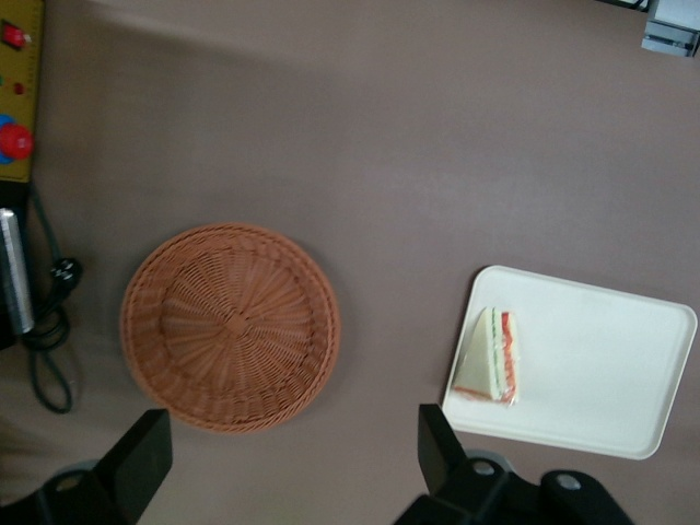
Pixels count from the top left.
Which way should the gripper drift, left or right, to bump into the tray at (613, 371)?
Right
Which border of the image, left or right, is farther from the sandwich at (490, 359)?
Left
